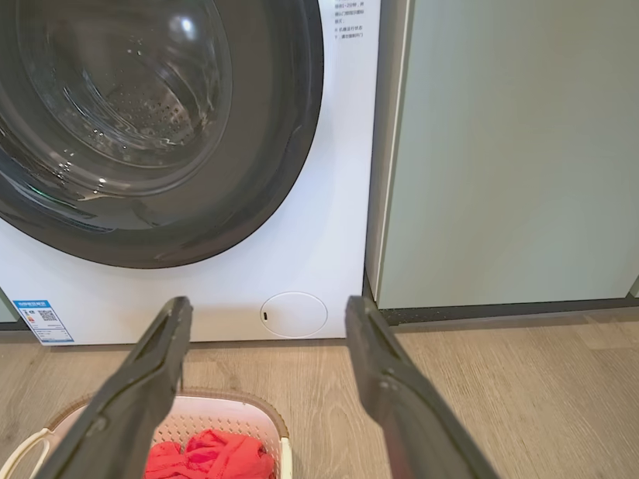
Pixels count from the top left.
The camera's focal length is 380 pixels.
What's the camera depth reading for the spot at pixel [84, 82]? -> About 16.8 inches
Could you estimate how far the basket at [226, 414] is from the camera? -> About 18.2 inches
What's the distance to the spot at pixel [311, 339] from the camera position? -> About 28.3 inches
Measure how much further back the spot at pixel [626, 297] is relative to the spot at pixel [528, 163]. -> About 6.6 inches
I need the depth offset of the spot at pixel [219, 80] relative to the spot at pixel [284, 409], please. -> About -6.8 inches
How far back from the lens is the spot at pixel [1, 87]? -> About 16.1 inches
